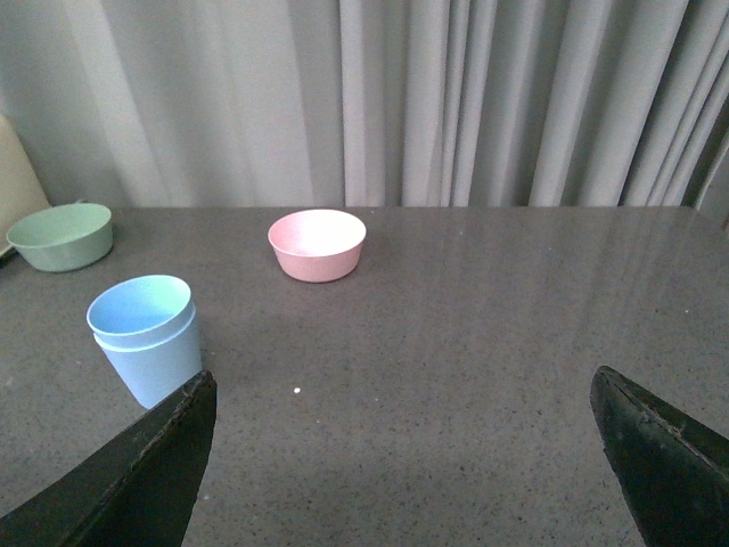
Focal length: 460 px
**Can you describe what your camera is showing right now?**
A dark speckled tabletop holds a pink bowl, a pale green bowl and a pale blue cup-like container, with light grey curtains behind and two black gripper fingers in the foreground.

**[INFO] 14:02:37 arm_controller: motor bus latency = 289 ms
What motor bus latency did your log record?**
The log recorded a motor bus latency of 289 ms.

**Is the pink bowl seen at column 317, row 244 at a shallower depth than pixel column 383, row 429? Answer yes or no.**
No

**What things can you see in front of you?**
Pink bowl, green bowl, blue cup-like container, dark table, curtains, gripper fingers

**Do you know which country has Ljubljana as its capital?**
Slovenia

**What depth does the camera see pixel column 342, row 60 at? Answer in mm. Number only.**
605

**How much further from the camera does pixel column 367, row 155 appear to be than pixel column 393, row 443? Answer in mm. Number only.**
315

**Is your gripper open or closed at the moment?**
My gripper is open.

